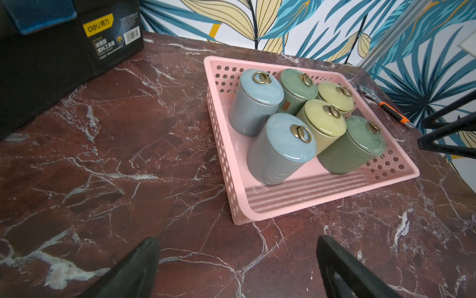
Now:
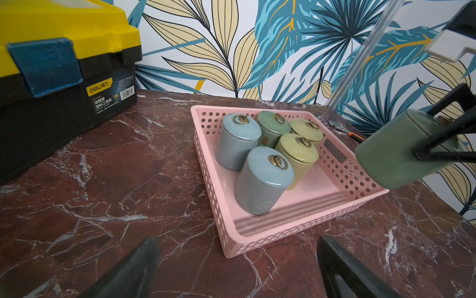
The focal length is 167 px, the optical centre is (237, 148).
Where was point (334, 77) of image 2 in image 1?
[377, 30]
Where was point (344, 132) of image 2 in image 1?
[374, 101]
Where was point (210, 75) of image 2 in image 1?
[227, 17]
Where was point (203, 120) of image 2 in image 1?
[217, 75]
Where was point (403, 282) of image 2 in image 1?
[407, 262]
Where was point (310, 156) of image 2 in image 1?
[337, 129]
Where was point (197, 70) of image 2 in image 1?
[213, 10]
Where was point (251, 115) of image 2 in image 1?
[272, 74]
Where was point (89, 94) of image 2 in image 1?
[88, 35]
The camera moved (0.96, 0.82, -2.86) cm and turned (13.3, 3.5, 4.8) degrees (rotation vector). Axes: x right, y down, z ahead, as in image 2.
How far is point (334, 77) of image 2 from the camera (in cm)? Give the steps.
Match in image 1: (377, 30)
Lens distortion: small, but non-square pixels can throw off triangulation
Estimated depth ≈ 78.1 cm
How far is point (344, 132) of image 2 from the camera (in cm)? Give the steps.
Match in image 1: (374, 101)
Lens distortion: small
Corrected for the turn = (374, 101) rotated by (-13.3, -3.5, -4.8) degrees = (350, 132)
Disparity in x = 350 - 344 = 6 px, too small to triangulate
Estimated depth ≈ 65.2 cm
